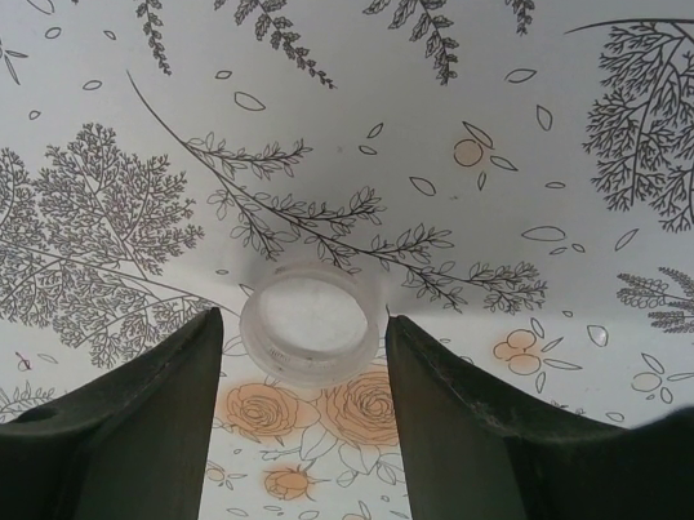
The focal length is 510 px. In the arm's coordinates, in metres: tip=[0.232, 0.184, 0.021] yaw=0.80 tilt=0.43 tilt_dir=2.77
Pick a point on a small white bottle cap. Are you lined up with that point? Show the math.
Small white bottle cap: at (307, 324)
Where the gripper would land: (310, 301)
Gap right in the image: about -0.001 m
Gap up in the image: about -0.009 m
Image right, in the arm's axes = (cos(yaw), sin(yaw)) = (cos(0.80), sin(0.80)) = (0.697, 0.717)
Image up, in the arm's axes = (-sin(yaw), cos(yaw)) = (-0.717, 0.697)
Move = gap right * image right + gap up * image up = -0.001 * (0.697, 0.717) + (-0.009) * (-0.717, 0.697) = (0.006, -0.007) m
Goal = tip + move = (0.232, 0.184) + (0.006, -0.007) = (0.238, 0.177) m
Distance to move = sqrt(0.006^2 + (-0.007)^2) = 0.009 m
Lined up (within 0.02 m)? 0.009 < 0.02, so yes
